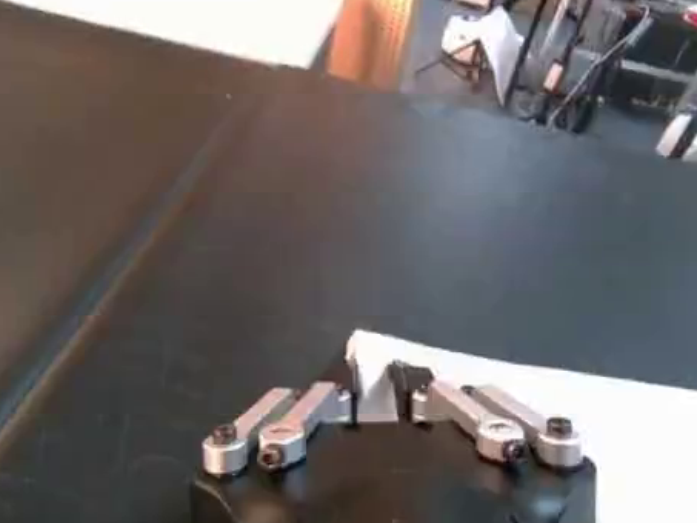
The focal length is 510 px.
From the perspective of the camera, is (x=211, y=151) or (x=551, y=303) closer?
(x=551, y=303)

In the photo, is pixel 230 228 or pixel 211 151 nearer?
pixel 230 228

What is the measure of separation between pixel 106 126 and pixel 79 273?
6.39 inches

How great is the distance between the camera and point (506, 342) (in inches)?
10.66

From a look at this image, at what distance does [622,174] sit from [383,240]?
0.294m

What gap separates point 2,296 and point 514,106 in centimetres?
320.7

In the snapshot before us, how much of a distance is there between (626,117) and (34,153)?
3.850m

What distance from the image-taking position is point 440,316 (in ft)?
0.908

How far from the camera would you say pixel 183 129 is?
1.262ft

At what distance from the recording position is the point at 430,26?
434.5 cm

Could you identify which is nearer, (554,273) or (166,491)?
(166,491)

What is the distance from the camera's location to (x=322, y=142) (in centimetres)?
41.2

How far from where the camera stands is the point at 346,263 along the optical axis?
0.971 feet

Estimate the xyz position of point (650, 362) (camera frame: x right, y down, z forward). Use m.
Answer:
(0.167, 0.056, 0.279)

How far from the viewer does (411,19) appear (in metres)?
0.890

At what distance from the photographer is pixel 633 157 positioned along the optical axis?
0.520m

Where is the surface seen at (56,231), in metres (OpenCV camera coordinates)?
(-0.156, -0.016, 0.270)
